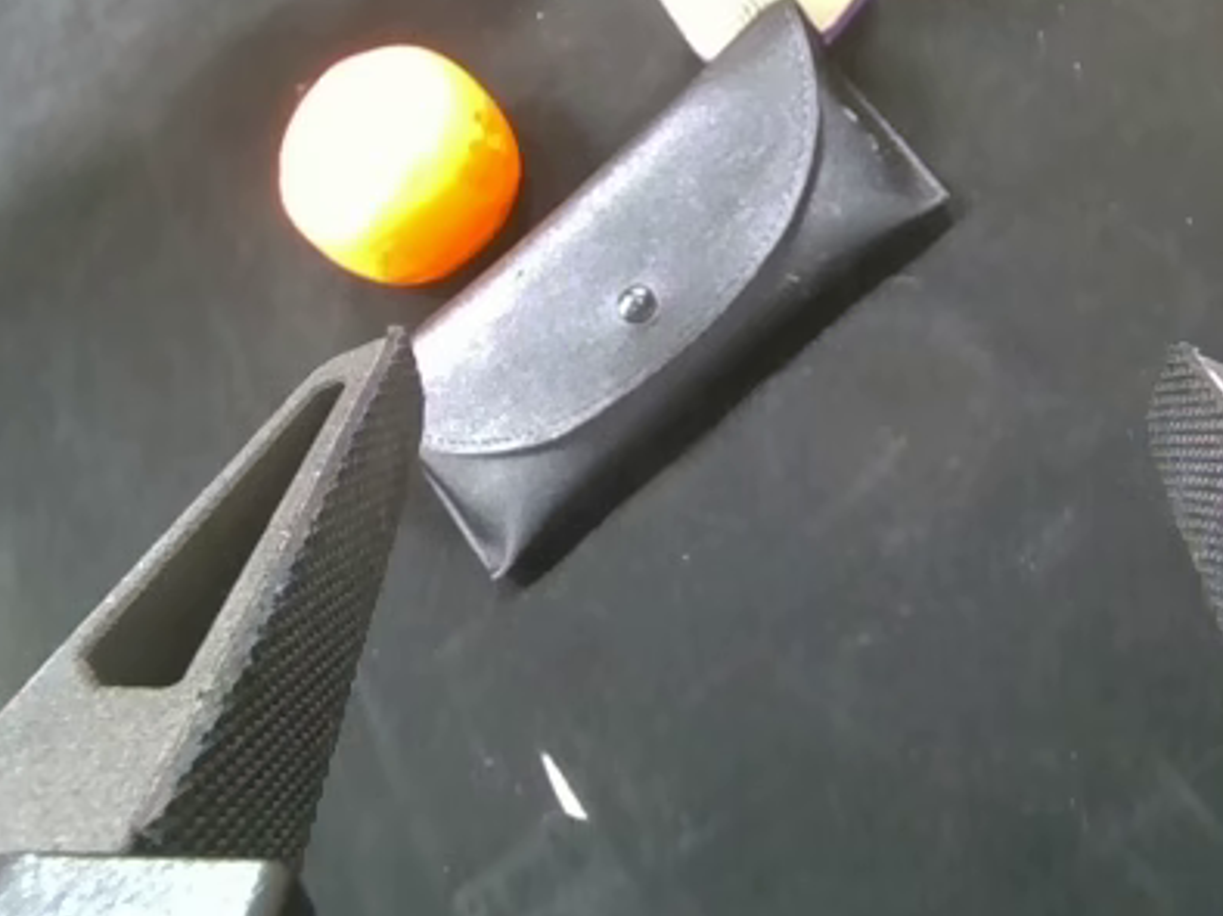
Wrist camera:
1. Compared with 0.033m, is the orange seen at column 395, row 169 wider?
Yes
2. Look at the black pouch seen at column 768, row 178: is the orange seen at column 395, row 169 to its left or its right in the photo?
Left
